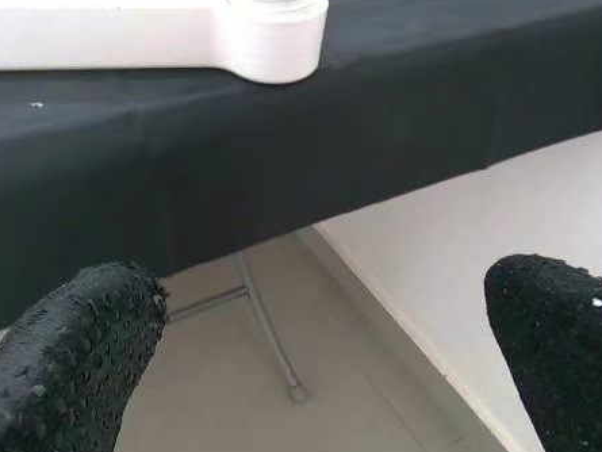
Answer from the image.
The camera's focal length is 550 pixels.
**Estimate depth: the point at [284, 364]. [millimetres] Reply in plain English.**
I'd estimate 976 mm.

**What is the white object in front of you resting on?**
A table with a dark cover

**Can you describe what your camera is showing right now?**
I'm looking at a table with a dark cover hanging over its edge, and a smooth white object rests on top near the upper left. Below the cover there's a grey metal leg standing on a pale tiled floor, with a white wall to the right. Two black, textured gripper fingers show at the lower left and right.

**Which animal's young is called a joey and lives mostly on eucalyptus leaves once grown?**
The koala

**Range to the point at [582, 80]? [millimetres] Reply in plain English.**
Looks like 434 mm.

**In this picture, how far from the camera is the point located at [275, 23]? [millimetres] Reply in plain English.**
About 296 mm.

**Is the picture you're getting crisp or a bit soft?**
A bit soft

